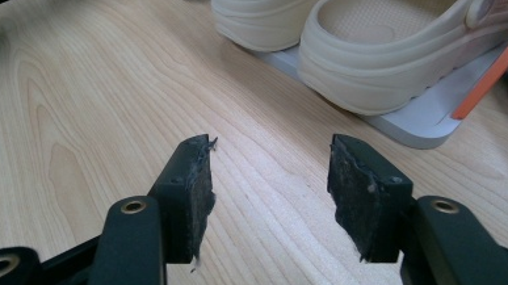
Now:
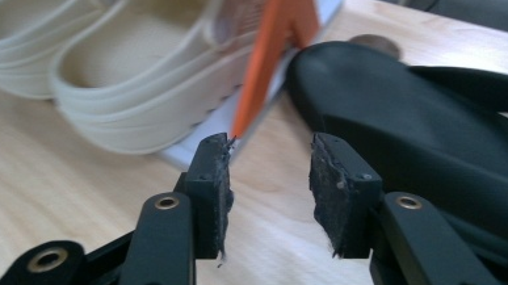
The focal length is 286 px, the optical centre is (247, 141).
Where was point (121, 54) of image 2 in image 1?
[351, 19]
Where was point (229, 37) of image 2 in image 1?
[486, 14]
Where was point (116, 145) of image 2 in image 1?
[349, 101]
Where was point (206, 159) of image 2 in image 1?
on the gripper
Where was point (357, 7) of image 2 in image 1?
out of view
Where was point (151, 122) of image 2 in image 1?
[392, 86]
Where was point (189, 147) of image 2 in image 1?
[406, 118]
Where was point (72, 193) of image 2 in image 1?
[285, 137]
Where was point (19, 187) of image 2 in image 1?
[236, 122]
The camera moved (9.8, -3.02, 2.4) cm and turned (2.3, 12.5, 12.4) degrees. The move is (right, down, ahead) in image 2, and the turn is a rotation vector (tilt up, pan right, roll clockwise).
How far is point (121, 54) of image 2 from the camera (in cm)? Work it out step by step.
In image 1: (351, 19)
Lens distortion: small
Corrected for the turn = (351, 19) rotated by (-2.3, -12.5, -12.4) degrees = (259, 25)
Disparity in x = 259 - 121 = 138 px
Pixels from centre = 259 - 247 = 12 px
Depth = (focal length · move right - pixels from centre · move ahead) / disparity = (286 · 9.8 - 12 · 2.4) / 138 = (2802.8 - 28.8) / 138 = 2774 / 138 = 20.1 cm
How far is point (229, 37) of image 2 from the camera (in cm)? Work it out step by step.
In image 1: (486, 14)
Lens distortion: small
Corrected for the turn = (486, 14) rotated by (-2.3, -12.5, -12.4) degrees = (367, 7)
Disparity in x = 367 - 229 = 138 px
Pixels from centre = 367 - 247 = 120 px
Depth = (focal length · move right - pixels from centre · move ahead) / disparity = (286 · 9.8 - 120 · 2.4) / 138 = (2802.8 - 288) / 138 = 2514.8 / 138 = 18.2 cm
